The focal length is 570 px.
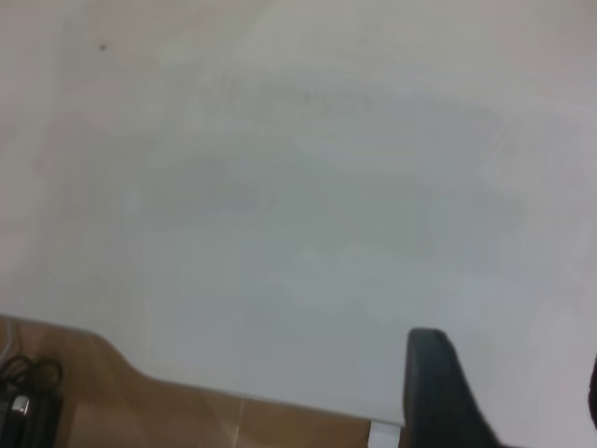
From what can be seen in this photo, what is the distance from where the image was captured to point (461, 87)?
0.499m

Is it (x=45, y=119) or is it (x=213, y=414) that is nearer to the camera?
(x=45, y=119)

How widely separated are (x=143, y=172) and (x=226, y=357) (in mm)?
170

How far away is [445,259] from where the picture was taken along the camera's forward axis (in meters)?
0.441

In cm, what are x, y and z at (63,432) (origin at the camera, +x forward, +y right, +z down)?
(128.3, -51.4, 45.7)

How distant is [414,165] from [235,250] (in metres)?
0.164

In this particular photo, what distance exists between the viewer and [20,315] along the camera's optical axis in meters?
0.431

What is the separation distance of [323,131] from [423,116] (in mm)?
88

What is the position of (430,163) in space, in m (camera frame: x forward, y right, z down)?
(0.472, 0.114, -0.054)

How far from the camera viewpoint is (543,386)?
0.406 meters

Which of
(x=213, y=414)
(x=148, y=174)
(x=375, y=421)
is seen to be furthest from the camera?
(x=213, y=414)

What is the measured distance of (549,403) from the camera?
402 mm

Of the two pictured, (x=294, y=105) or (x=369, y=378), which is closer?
(x=369, y=378)

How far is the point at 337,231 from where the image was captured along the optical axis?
451 millimetres

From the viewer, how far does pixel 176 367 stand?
0.414 metres

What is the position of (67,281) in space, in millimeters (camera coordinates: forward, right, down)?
(439, -173, 40)

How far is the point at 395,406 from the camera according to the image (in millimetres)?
402

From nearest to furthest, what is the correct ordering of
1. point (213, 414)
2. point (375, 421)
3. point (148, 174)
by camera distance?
point (375, 421) → point (148, 174) → point (213, 414)

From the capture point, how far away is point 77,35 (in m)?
0.524

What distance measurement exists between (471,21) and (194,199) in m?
0.301

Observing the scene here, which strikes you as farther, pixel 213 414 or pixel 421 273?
pixel 213 414

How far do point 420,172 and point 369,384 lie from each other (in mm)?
177

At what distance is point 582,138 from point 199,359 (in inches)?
14.17
